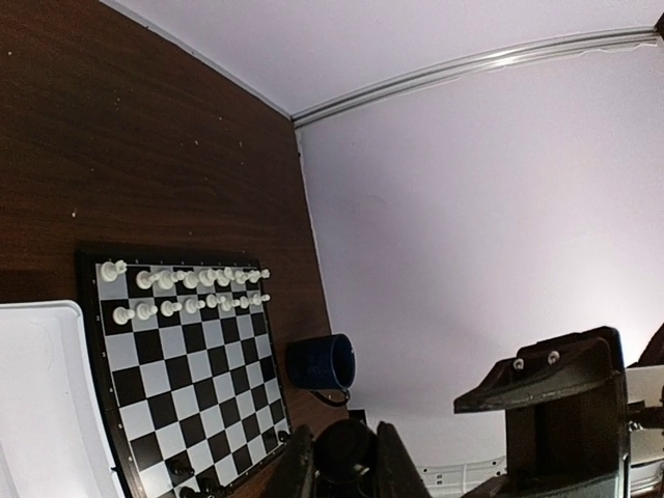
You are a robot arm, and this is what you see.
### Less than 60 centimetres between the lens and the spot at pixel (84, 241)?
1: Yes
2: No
1: Yes

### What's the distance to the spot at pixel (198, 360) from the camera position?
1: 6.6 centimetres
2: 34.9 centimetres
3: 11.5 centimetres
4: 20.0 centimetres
2: 34.9 centimetres

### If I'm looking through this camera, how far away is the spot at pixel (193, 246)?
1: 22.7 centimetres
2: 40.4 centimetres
2: 40.4 centimetres

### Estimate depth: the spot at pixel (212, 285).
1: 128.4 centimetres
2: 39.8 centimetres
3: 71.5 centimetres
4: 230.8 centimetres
2: 39.8 centimetres

